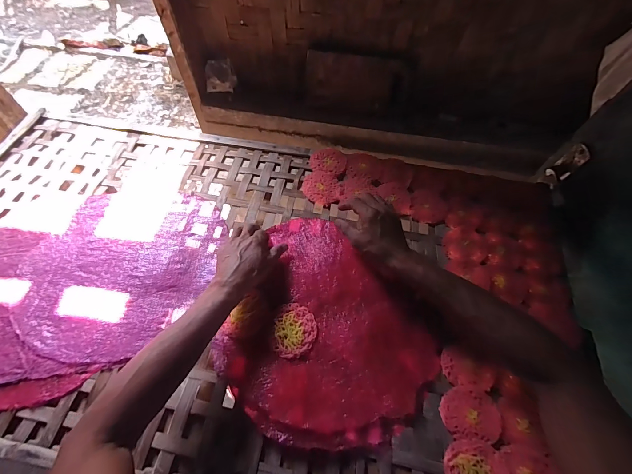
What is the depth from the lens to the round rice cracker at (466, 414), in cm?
45.0
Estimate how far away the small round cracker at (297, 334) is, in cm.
48.8
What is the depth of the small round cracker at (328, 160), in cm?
68.2
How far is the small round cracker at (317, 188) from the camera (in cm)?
64.8
